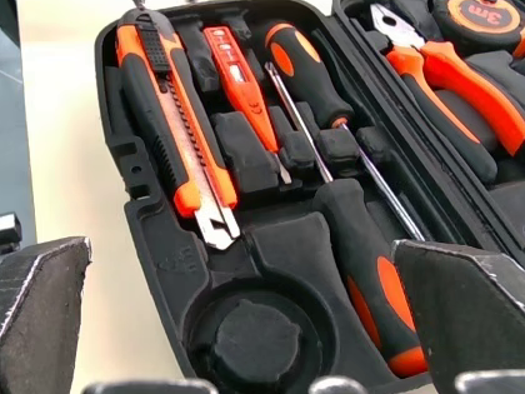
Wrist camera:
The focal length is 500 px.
1. What would you say the width of the screwdriver handle at column 303, row 69 is?
[A] 2.2 centimetres
[B] 4.1 centimetres
A
2. Out of the case at column 260, row 319 and the screwdriver handle at column 303, row 69, which one is the farther away?
[A] the case
[B] the screwdriver handle
B
